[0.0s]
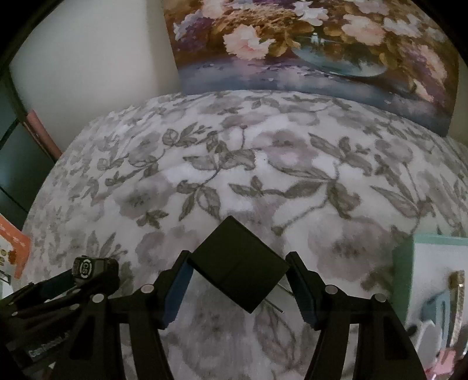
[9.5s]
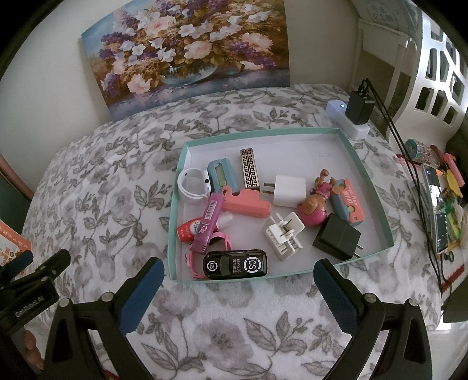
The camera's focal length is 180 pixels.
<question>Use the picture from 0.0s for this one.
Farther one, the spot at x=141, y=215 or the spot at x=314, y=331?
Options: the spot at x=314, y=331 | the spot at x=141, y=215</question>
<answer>the spot at x=141, y=215</answer>
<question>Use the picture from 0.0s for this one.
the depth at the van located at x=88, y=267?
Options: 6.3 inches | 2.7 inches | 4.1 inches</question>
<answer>4.1 inches</answer>
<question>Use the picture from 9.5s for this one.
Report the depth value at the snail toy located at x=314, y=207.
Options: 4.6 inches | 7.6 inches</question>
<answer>7.6 inches</answer>
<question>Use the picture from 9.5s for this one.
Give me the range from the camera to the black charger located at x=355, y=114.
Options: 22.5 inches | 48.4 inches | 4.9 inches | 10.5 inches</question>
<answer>10.5 inches</answer>
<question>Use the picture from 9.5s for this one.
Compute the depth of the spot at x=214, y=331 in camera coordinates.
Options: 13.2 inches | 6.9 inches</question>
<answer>6.9 inches</answer>
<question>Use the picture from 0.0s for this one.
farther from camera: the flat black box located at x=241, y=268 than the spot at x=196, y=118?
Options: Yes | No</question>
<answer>No</answer>
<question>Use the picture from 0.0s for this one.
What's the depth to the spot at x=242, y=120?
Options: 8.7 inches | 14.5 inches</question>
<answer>8.7 inches</answer>
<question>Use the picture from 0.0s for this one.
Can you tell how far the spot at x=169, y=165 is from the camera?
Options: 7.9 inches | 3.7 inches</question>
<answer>7.9 inches</answer>
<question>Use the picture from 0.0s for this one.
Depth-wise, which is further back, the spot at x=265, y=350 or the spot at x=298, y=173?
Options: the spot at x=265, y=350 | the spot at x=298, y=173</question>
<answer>the spot at x=298, y=173</answer>
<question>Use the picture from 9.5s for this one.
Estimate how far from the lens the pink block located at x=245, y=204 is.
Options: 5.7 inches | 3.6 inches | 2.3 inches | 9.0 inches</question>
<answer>9.0 inches</answer>
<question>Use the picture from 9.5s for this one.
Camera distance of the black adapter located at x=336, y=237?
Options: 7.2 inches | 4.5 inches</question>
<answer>7.2 inches</answer>
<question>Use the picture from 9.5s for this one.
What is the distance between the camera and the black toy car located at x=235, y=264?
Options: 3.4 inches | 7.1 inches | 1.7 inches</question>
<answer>7.1 inches</answer>
